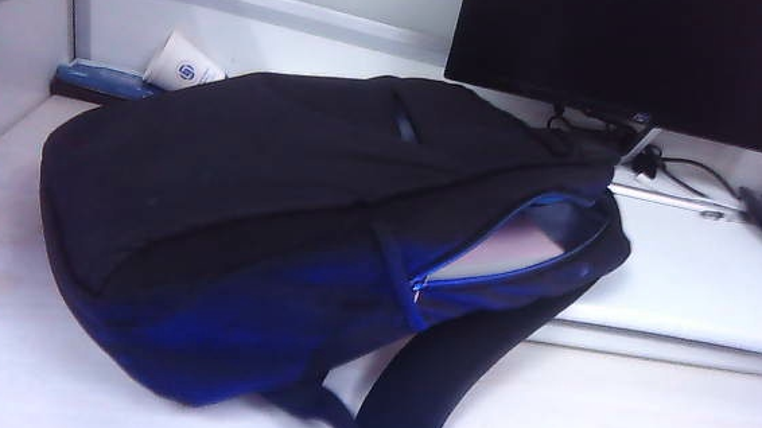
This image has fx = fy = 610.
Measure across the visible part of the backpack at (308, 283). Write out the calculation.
True span ≈ 37.5 cm
Endpoints: (60, 127), (469, 385)
Span in pixels = √((469 − 60)² + (385 − 127)²) = 484 px
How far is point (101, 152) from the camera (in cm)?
43.3
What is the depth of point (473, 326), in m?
0.462
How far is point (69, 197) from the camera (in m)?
0.403
